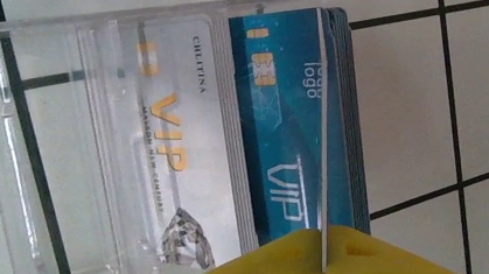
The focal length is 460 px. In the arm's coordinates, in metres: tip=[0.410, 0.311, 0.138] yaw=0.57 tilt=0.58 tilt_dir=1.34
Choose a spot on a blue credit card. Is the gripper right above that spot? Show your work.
Blue credit card: pixel (277, 46)
Spot straight below the gripper: (238, 179)
Gap right in the image ~ 0.013 m
Gap up in the image ~ 0.043 m
Image right, in the arm's axes = (cos(yaw), sin(yaw)) = (cos(0.57), sin(0.57)) = (0.842, 0.540)
Image up, in the arm's axes = (-sin(yaw), cos(yaw)) = (-0.540, 0.842)
Move = gap right * image right + gap up * image up = 0.013 * (0.842, 0.540) + 0.043 * (-0.540, 0.842) = (-0.012, 0.043) m
Target = tip + move = (0.410, 0.311) + (-0.012, 0.043) = (0.398, 0.354) m
Distance to move = sqrt((-0.012)**2 + 0.043**2) = 0.045 m
Lined up (within 0.02 m)? 0.045 >= 0.02, so no
